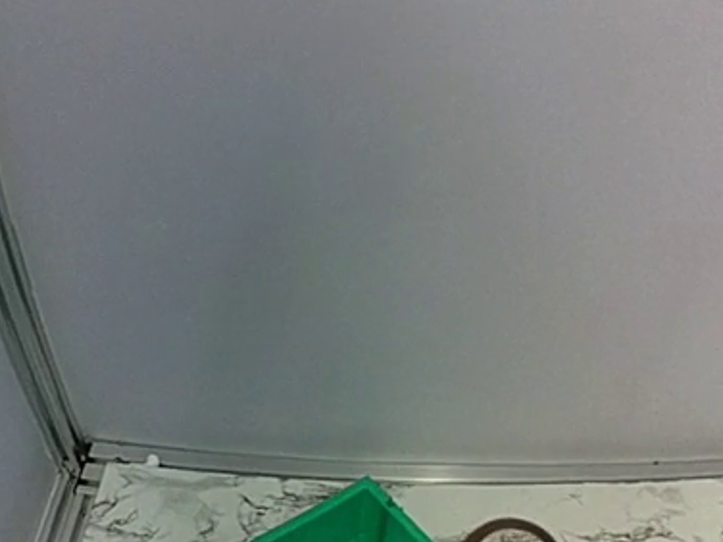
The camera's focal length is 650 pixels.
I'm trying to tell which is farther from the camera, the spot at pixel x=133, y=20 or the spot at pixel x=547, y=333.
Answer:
The spot at pixel x=547, y=333
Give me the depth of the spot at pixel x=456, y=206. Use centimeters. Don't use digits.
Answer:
Forty-eight centimetres
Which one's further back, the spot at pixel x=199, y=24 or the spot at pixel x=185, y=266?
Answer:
The spot at pixel x=185, y=266
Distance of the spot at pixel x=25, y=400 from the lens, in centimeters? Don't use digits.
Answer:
Fifty-eight centimetres
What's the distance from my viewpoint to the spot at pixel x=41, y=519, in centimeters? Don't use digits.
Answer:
Fifty-nine centimetres
